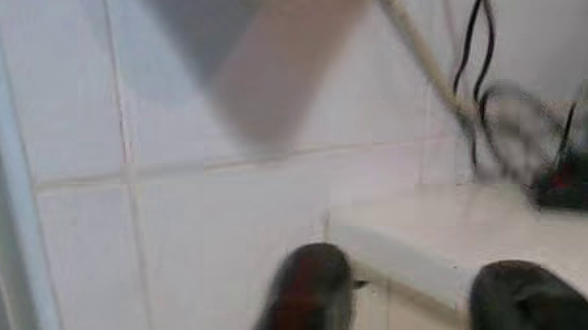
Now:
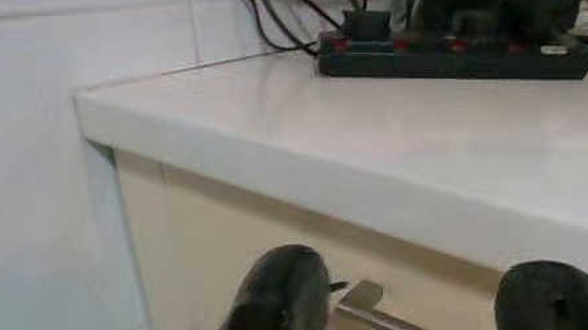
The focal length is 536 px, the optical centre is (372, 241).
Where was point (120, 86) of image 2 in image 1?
[360, 207]
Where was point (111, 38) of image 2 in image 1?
[360, 168]
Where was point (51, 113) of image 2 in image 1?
[308, 229]
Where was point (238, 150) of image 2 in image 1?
hidden
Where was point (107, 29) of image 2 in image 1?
[359, 161]
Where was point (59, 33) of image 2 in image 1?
[326, 165]
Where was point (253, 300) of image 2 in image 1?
on the gripper
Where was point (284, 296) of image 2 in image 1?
on the gripper
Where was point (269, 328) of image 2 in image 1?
on the gripper
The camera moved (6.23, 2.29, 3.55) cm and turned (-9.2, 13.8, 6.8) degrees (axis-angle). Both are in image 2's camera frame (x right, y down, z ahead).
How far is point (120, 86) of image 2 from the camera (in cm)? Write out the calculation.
Same point in image 1: (360, 207)
Lens distortion: small
With the camera's turn undone = (360, 207) rotated by (9.2, -13.8, -6.8) degrees = (216, 126)
Shift in x = 216 − 120 = 96 px
Pixels from centre = 216 − 372 = -156 px
Depth = (focal length × move right − pixels from centre × move ahead) / shift = (536 × 6.23 − (-156) × 3.55) / 96 = (3339.28 − (-553.8)) / 96 = 3893.08 / 96 = 40.6 cm
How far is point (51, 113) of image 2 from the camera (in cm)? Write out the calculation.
Same point in image 1: (308, 229)
Lens distortion: small
With the camera's turn undone = (308, 229) rotated by (9.2, -13.8, -6.8) degrees = (162, 155)
Shift in x = 162 − 51 = 111 px
Pixels from centre = 162 − 372 = -210 px
Depth = (focal length × move right − pixels from centre × move ahead) / shift = (536 × 6.23 − (-210) × 3.55) / 111 = (3339.28 − (-745.5)) / 111 = 4084.78 / 111 = 36.8 cm
